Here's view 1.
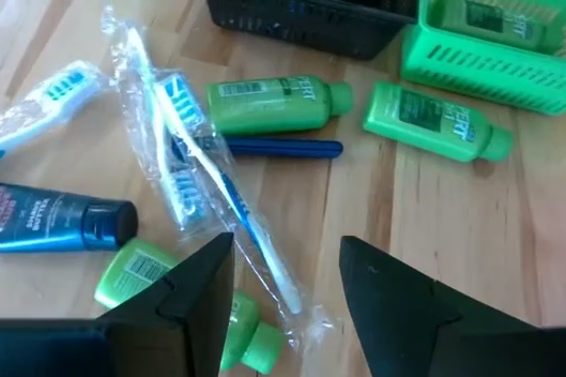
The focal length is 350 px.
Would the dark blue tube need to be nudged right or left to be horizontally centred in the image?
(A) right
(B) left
A
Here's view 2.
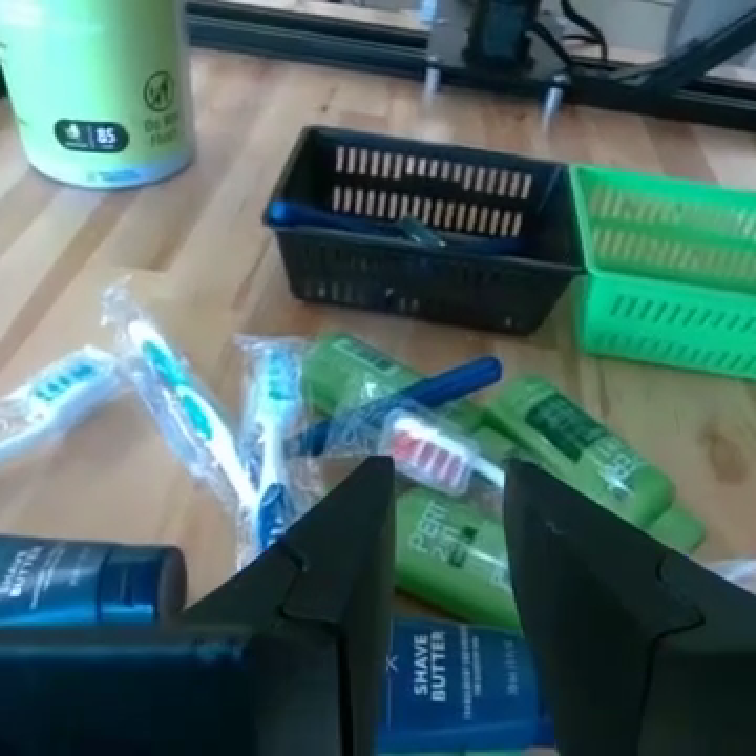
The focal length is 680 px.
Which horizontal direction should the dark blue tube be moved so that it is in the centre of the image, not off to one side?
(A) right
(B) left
A
